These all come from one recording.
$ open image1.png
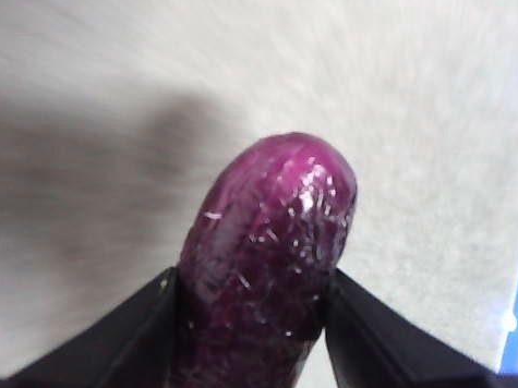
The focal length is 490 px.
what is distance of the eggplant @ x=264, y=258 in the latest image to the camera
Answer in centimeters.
10.5 centimeters.
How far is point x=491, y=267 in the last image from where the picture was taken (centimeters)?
21.9 centimeters.
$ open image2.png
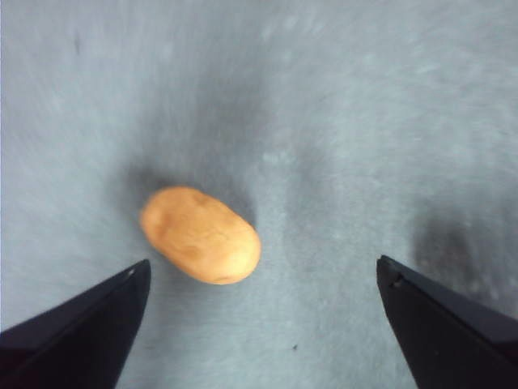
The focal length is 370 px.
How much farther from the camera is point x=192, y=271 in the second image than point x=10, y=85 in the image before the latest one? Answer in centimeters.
8.0 centimeters.
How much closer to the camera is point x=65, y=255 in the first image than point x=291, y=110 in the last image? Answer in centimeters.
17.1 centimeters.
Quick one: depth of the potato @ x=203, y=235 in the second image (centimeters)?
26.4 centimeters.
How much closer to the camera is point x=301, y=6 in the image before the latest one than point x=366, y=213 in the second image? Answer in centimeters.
16.9 centimeters.
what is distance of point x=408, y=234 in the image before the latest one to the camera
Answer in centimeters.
21.3 centimeters.
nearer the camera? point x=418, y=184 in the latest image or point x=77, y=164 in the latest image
Point x=77, y=164 in the latest image.
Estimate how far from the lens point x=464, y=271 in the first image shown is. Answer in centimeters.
21.8 centimeters.
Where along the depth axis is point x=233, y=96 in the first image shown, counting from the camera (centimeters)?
19.9 centimeters.
